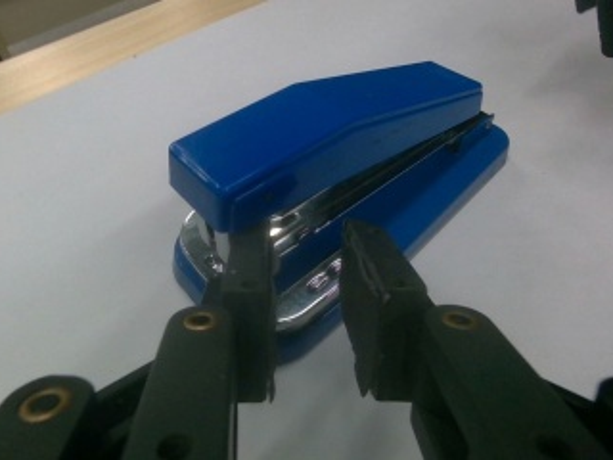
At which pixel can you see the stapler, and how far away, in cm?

(x=330, y=144), 10 cm

